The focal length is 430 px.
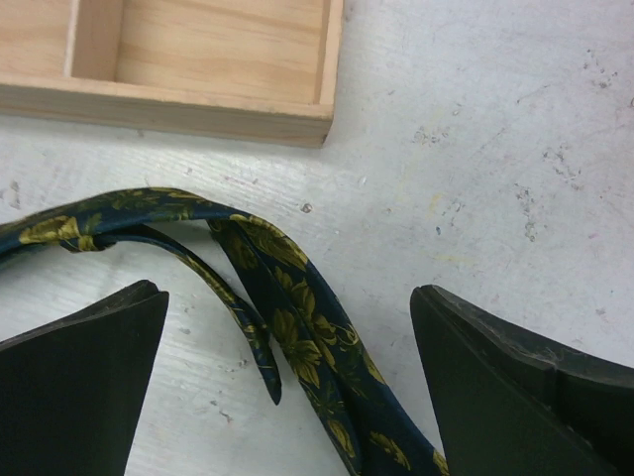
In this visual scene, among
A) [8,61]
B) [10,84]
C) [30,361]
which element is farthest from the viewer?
[8,61]

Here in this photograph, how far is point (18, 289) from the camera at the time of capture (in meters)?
0.212

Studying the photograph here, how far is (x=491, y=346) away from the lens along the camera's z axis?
0.306 ft

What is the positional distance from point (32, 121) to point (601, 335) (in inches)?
12.81

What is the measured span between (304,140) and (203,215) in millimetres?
66

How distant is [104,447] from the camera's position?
10.1 centimetres

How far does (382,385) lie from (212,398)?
0.090 m

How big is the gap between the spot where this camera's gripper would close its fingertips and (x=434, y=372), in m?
0.054

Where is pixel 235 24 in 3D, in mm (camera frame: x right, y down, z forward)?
(-43, -113, 225)

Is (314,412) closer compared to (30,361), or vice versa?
(30,361)

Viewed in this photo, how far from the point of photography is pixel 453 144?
236mm

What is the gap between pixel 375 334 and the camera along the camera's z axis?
0.228 m

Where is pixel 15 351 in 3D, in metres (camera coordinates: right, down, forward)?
(-0.058, 0.022, 0.079)

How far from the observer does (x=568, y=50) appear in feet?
0.803

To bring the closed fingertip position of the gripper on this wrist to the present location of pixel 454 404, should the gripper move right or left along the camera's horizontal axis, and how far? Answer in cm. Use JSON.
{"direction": "right", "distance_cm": 4.7}

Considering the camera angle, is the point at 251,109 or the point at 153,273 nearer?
the point at 251,109

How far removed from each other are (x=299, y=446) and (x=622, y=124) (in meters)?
0.249

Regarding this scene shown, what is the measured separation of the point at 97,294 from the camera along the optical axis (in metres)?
0.216

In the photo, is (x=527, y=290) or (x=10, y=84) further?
(x=527, y=290)

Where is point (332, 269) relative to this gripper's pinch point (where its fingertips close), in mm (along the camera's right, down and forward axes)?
(19, -2, 78)

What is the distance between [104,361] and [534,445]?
0.093 metres

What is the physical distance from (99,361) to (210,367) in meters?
0.127

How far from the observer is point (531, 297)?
0.236 m

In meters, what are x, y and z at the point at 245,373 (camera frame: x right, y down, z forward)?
(-0.037, 0.070, 0.221)

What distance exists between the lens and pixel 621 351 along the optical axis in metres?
0.240

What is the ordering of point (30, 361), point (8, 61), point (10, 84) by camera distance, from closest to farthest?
point (30, 361)
point (10, 84)
point (8, 61)

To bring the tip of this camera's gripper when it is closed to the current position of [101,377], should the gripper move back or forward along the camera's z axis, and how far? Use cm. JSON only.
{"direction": "back", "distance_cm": 5.0}
